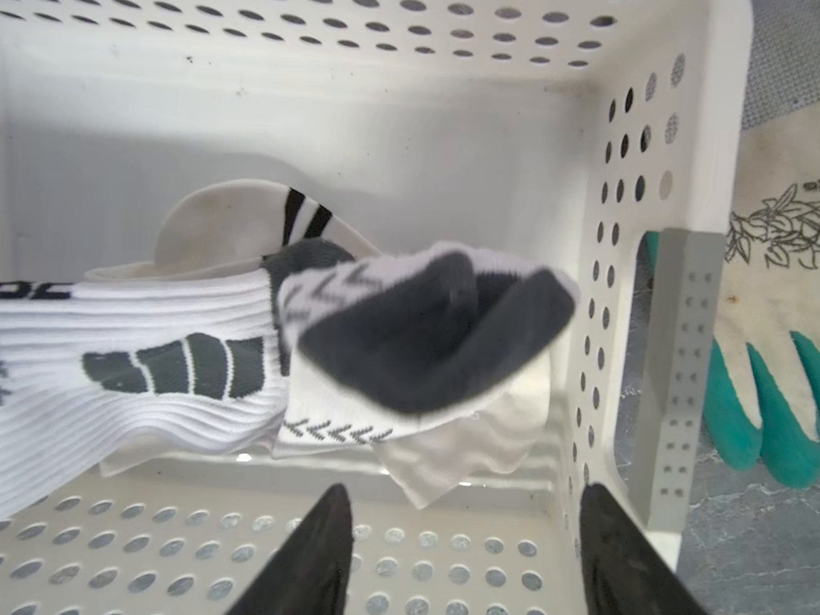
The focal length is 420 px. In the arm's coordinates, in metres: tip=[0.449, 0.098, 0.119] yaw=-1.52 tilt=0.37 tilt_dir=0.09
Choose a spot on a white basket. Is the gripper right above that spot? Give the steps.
White basket: at (118, 89)
Going straight down, the gripper lands at: (466, 369)
Offset right in the image ≈ -0.153 m
Offset up in the image ≈ 0.117 m
Image right, in the arm's axes = (cos(yaw), sin(yaw)) = (cos(-1.52), sin(-1.52)) = (0.051, -0.999)
Image up, in the arm's axes = (-sin(yaw), cos(yaw)) = (0.999, 0.051)
Move = offset right · image right + offset up · image up = -0.153 · (0.051, -0.999) + 0.117 · (0.999, 0.051) = (0.109, 0.159) m
Target = tip + move = (0.449, 0.098) + (0.109, 0.159) = (0.558, 0.257) m
Length of the move = √(0.109² + 0.159²) = 0.193 m
Lined up (within 0.02 m)? 0.193 ≥ 0.02, so no
